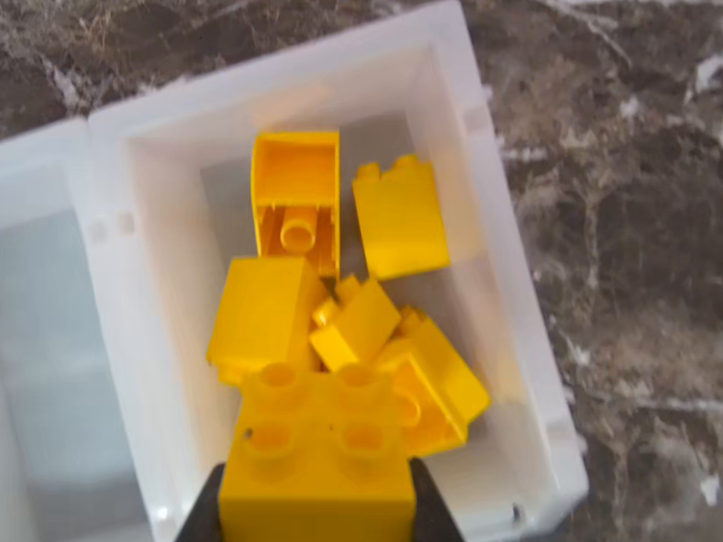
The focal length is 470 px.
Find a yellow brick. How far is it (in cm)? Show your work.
Position in the image: (318, 489)
Edge pixels: (219, 501), (414, 501)
Apparent size = 414 − 219 = 195 px
Physical size ≈ 3.0 cm
Depth = focal length × physical size / apparent size = 470 × 3.0 / 195 = 7.2 cm
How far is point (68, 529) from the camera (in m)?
0.23
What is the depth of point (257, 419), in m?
0.09
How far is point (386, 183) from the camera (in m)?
0.18
